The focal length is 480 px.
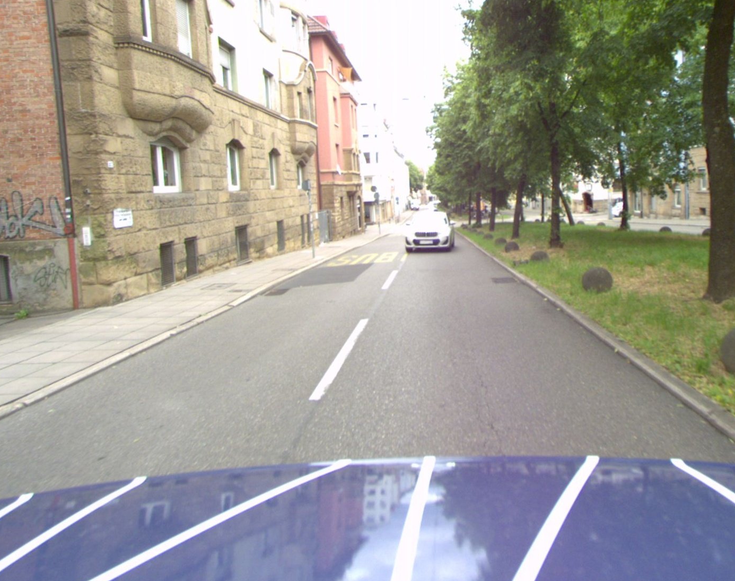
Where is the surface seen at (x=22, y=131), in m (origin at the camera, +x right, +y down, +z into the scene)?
(-6.54, -3.12, 9.88)

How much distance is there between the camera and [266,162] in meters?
18.9

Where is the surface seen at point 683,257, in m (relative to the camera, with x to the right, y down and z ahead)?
(6.59, -0.64, 9.29)

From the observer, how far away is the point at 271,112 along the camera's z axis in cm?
1911

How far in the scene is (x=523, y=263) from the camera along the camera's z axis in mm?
12430

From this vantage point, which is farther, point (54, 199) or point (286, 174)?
point (286, 174)

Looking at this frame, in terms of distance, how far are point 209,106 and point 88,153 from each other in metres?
4.30

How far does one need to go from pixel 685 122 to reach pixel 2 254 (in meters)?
16.4

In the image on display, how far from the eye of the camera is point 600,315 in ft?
21.2

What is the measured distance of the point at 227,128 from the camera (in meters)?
15.4

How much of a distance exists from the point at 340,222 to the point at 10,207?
76.9ft

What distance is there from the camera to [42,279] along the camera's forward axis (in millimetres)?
10387

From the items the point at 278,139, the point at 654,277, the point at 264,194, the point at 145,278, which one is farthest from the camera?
the point at 278,139

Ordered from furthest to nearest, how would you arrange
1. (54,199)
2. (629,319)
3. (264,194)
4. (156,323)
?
(264,194) → (54,199) → (156,323) → (629,319)

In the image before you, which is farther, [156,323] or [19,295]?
[19,295]

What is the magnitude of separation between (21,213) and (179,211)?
324 cm

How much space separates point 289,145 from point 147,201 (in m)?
11.5

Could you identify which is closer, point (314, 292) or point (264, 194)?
point (314, 292)

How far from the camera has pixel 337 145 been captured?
107ft

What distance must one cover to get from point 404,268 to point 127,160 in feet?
25.1

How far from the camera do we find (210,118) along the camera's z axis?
13309mm

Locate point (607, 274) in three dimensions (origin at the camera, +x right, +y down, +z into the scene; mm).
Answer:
(4778, -298, 9093)

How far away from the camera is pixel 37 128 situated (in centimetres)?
981
